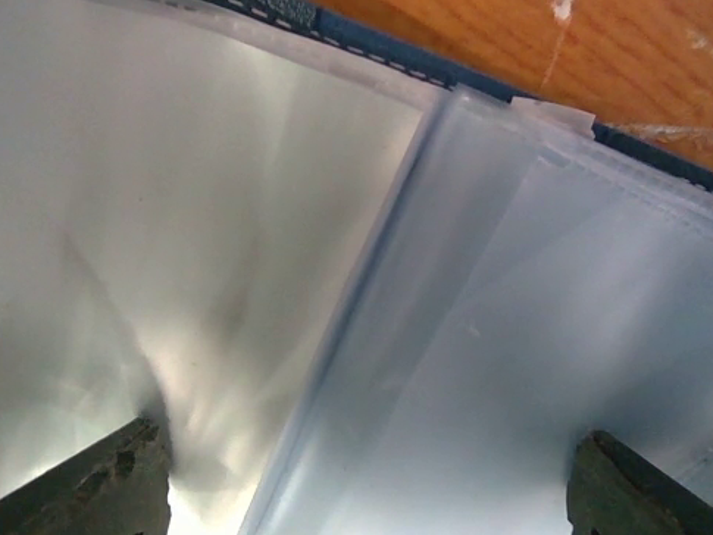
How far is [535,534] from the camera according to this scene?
0.101m

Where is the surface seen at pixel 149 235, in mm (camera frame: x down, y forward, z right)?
(-5, 85, -30)

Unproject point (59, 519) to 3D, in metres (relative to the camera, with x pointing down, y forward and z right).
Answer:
(0.028, 0.064, -0.033)

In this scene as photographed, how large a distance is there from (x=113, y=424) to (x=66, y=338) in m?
0.017

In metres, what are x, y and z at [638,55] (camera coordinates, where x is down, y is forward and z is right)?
(-0.030, 0.078, 0.039)

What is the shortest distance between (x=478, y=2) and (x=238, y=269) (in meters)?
0.050

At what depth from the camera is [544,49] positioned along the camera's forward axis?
78 millimetres

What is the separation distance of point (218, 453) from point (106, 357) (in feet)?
0.082

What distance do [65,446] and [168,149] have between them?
0.054m

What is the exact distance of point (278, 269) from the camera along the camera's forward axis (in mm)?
87

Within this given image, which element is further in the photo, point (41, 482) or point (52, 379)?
point (52, 379)

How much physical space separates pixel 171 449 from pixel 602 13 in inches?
3.74

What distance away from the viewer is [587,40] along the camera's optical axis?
3.05 inches

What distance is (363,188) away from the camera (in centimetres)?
8.1

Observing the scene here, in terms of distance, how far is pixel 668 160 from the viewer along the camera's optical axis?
0.084 metres

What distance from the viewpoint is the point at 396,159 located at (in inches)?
3.12

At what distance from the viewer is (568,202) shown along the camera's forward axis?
0.260ft

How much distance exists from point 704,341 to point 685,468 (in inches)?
0.98

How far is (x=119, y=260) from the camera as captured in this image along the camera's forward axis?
86 mm
